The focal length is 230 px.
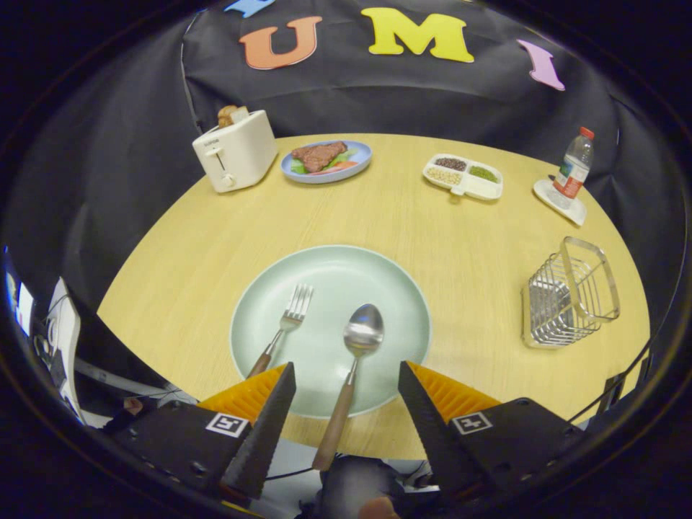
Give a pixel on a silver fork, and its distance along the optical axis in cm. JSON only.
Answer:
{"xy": [289, 324], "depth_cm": 23.5}

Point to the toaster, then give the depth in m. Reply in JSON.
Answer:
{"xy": [236, 149], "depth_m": 0.367}

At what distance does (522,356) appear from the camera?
0.179 m

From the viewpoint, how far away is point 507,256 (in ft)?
0.896

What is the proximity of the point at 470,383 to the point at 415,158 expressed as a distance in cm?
53.1

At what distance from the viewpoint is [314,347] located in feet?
0.718

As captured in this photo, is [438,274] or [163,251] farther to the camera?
[163,251]

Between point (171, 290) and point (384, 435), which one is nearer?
point (384, 435)

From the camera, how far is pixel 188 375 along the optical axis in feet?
0.636

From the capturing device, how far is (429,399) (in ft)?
0.290

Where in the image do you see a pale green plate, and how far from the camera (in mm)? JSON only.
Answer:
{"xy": [389, 282], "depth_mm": 253}

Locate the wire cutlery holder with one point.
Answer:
(565, 292)

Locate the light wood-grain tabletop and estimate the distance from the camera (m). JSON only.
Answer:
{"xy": [209, 238], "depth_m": 0.367}

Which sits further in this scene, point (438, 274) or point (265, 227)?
point (265, 227)

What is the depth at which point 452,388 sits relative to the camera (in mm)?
95

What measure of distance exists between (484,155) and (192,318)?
0.776 m

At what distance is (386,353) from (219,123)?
57.6 centimetres

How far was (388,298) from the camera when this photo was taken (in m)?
0.245

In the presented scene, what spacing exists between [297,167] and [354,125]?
42.4 centimetres

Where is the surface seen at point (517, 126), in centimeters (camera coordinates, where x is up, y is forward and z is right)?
(57.4, 52.5, 62.4)

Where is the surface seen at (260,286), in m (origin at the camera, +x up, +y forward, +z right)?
(-0.035, 0.252, -0.098)

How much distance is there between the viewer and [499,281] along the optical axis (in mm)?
251
